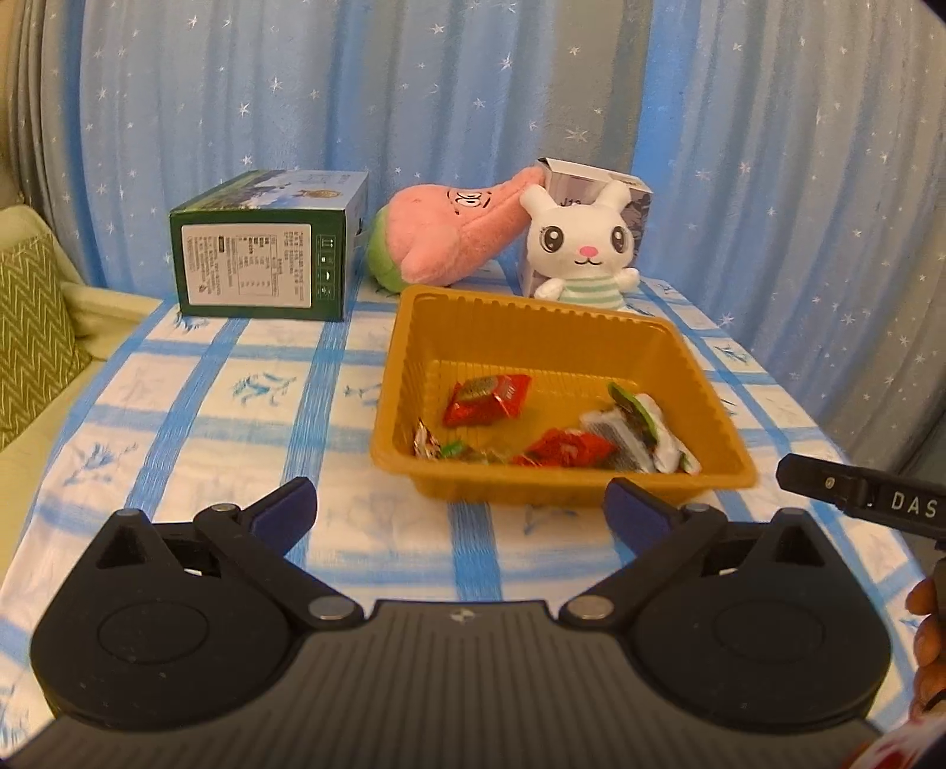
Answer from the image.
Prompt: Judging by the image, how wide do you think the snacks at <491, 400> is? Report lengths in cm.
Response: 3.8 cm.

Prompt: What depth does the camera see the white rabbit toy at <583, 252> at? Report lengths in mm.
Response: 445 mm.

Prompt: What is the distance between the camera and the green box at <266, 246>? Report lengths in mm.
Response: 413 mm.

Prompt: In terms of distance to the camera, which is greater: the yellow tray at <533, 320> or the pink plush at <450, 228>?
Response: The pink plush.

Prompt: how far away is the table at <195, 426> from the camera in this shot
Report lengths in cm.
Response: 31.3 cm.

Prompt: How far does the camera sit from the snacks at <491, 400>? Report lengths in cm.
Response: 34.1 cm.

